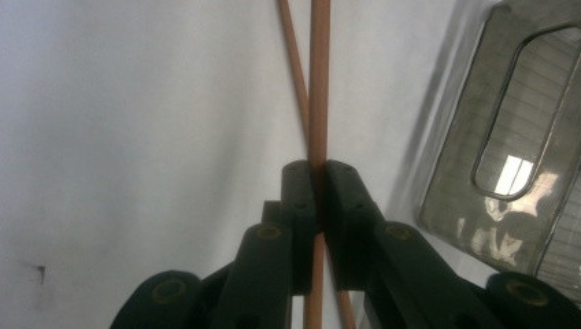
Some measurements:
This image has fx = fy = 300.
Query: which is deeper the spot at (421, 173) or the spot at (306, 217)
Answer in a sentence.
Result: Given the spot at (421, 173) and the spot at (306, 217), the farther one from the lens is the spot at (421, 173).
Query: which is deeper the spot at (243, 298) or the spot at (439, 59)
Answer in a sentence.
Result: Given the spot at (243, 298) and the spot at (439, 59), the farther one from the lens is the spot at (439, 59).
Query: How far do you reckon the spot at (421, 173) is from the spot at (277, 195), in centimetres? Answer in a sentence.
Result: In the real scene, the spot at (421, 173) and the spot at (277, 195) are separated by 9.4 cm, point to point.
Query: Please tell me the depth of the spot at (277, 195) as seen from the camera. In centimetres, please. Tell me briefly.
Result: The spot at (277, 195) sits 16.8 cm from the camera.
Query: Would the spot at (447, 207) be more than 10 cm from the camera in this shot? (Y/N)
Result: Y
Query: i need the depth for the spot at (499, 91)
In centimetres, please. Answer in a sentence.
Result: The distance between the lens and the spot at (499, 91) is 15.8 cm.
